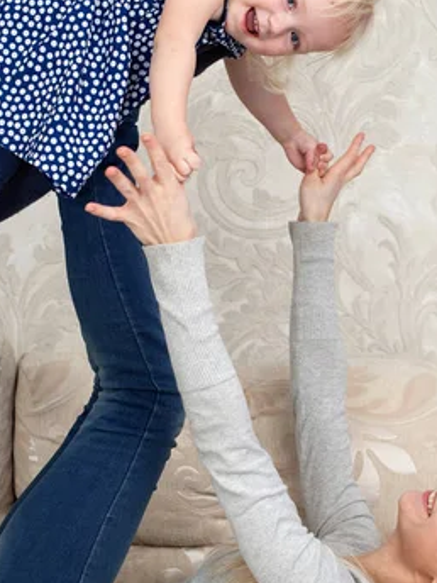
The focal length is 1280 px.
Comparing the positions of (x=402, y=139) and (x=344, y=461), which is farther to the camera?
(x=402, y=139)

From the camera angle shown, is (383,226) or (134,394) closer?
(134,394)

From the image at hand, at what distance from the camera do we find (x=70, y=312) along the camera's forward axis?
253 cm

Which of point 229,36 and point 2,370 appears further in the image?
point 2,370

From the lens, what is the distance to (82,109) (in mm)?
1743

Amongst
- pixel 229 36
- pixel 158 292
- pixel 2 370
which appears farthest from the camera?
pixel 2 370

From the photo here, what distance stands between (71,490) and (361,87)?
1105mm

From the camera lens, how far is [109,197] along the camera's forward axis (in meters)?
1.79

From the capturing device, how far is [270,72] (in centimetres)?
202

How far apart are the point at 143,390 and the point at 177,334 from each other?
238 millimetres

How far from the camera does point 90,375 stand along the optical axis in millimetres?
2175

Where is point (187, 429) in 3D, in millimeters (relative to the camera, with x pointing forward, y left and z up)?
(2130, 52, -231)

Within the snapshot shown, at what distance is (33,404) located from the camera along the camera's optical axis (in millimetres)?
2182

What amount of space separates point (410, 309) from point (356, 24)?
0.75 m

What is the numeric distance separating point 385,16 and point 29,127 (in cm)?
96

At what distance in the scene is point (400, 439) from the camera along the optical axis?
6.84 ft

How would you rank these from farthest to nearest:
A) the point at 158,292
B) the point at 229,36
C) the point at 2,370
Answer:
the point at 2,370 > the point at 229,36 > the point at 158,292

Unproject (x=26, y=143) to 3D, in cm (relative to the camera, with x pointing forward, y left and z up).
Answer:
(174, 26, 20)

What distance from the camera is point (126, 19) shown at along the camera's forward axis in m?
1.77

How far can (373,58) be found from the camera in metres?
2.46

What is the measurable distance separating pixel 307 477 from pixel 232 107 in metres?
0.82

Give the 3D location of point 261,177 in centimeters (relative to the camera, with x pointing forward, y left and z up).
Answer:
(249, -8, 22)

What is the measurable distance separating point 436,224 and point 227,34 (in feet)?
2.54
